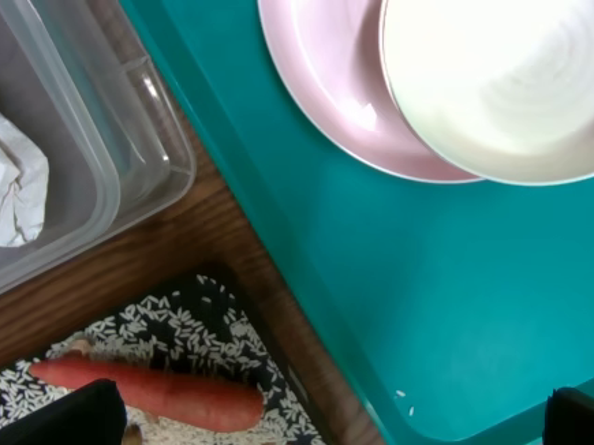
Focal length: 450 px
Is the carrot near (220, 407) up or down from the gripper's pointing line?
You'd move down.
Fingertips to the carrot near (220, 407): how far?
Something like 172 mm.
